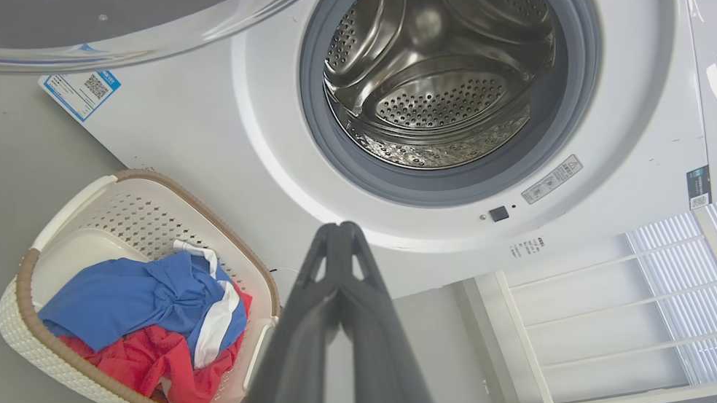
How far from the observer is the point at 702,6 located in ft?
1.095

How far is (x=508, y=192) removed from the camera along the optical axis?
506 mm

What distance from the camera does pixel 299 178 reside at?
533 mm

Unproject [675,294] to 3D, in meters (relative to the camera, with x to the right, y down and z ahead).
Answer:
(1.438, 0.419, 1.579)

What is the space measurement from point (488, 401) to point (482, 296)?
0.601m

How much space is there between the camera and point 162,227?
51.1 cm

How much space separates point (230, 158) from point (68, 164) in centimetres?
23.5

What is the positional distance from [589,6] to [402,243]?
14.91 inches

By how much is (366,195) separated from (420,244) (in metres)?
0.120

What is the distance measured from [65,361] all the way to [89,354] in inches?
2.53

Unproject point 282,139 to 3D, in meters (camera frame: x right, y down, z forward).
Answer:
(-0.107, -0.086, 0.501)

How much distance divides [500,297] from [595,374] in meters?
0.564

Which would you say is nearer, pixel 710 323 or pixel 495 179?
pixel 495 179

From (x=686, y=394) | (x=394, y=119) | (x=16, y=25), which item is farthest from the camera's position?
(x=686, y=394)

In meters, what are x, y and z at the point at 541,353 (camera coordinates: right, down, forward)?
(0.960, 0.801, 1.861)

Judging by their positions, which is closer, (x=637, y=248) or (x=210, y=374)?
(x=210, y=374)

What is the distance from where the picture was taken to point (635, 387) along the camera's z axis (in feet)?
5.401

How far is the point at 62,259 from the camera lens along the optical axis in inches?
17.50

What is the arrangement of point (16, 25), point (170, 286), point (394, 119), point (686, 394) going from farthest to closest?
point (686, 394), point (394, 119), point (170, 286), point (16, 25)

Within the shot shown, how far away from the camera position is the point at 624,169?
440 mm

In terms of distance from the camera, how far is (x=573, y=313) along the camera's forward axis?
1.809 metres

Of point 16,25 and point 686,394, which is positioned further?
point 686,394

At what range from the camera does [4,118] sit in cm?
45.6
